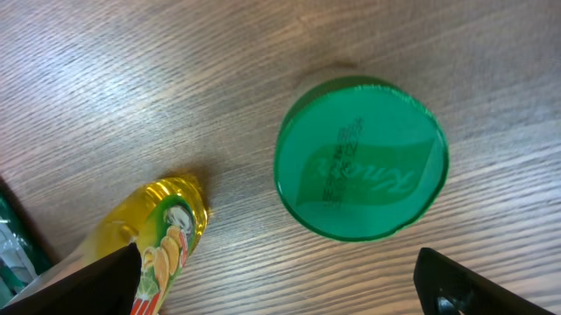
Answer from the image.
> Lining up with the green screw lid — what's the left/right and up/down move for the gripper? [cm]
right: 3 centimeters, then up: 3 centimeters
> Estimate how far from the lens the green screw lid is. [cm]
11 centimeters
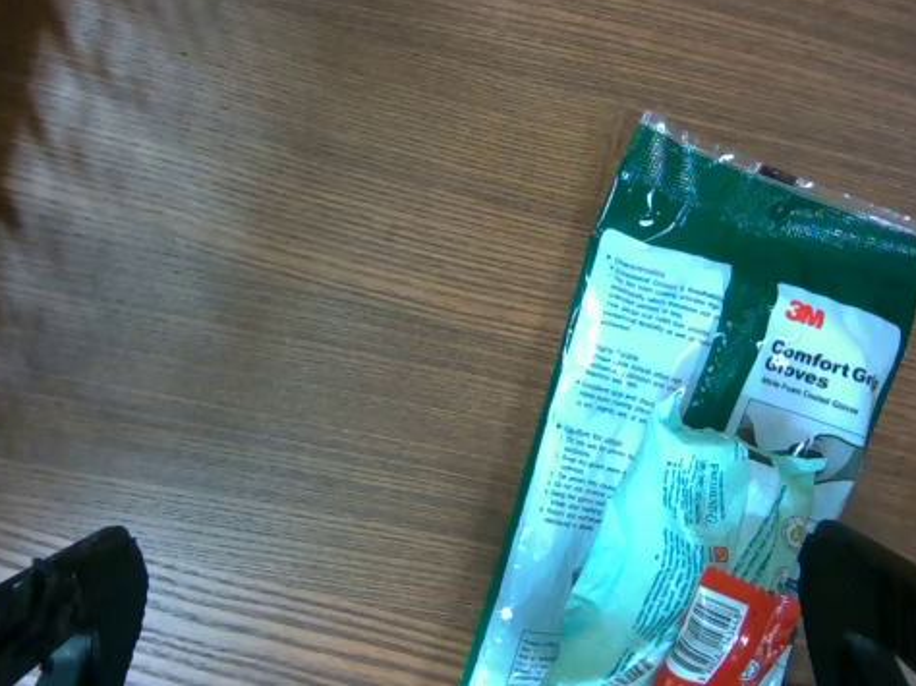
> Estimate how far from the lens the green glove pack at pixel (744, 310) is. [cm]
24 centimeters
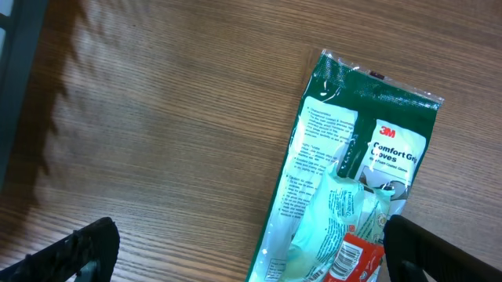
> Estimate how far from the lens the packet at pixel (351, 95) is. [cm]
24 centimeters
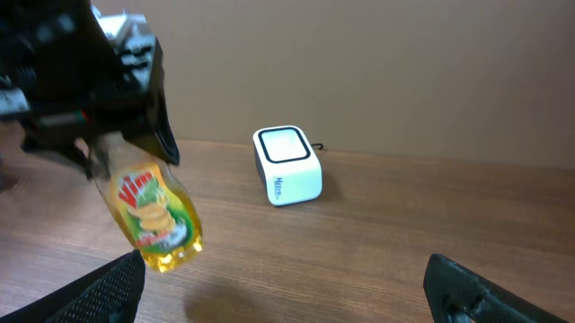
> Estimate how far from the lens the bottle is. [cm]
22 centimeters
